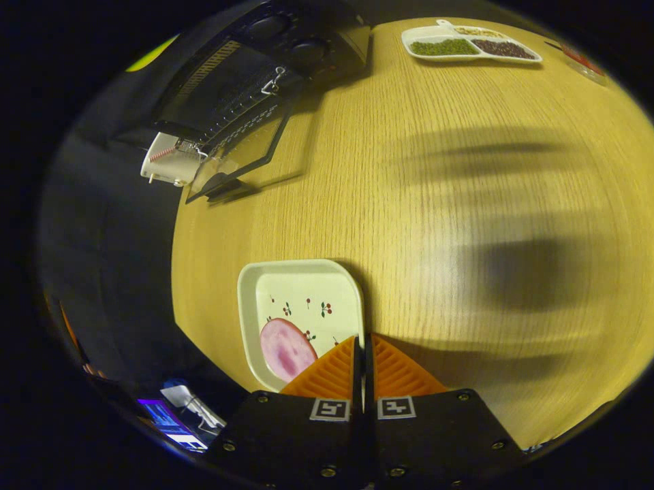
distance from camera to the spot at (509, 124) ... 0.09m
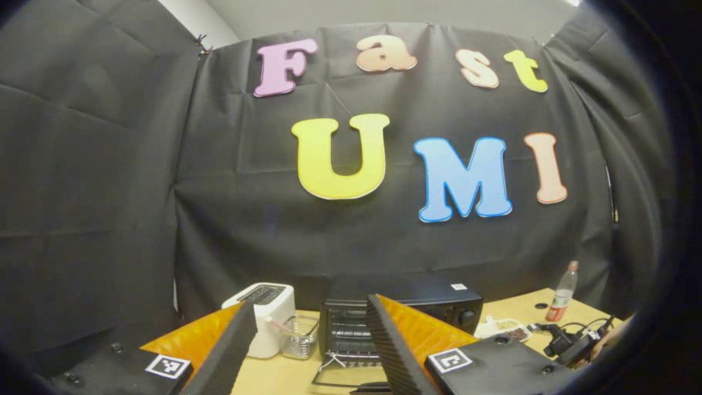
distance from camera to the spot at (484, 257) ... 0.76m
